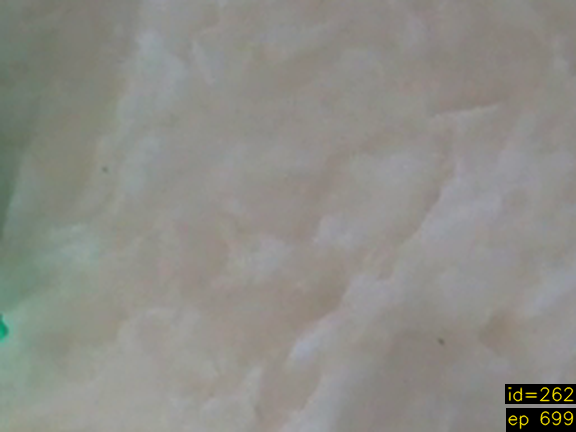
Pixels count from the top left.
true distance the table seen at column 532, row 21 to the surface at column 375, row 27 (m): 0.05
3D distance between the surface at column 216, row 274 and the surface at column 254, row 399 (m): 0.04
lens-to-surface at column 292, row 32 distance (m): 0.29
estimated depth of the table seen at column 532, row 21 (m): 0.28
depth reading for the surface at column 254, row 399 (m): 0.26
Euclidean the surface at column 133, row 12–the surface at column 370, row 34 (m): 0.08
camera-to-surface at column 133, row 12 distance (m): 0.30
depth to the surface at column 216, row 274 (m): 0.27
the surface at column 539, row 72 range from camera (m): 0.28
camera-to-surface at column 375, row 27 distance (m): 0.29
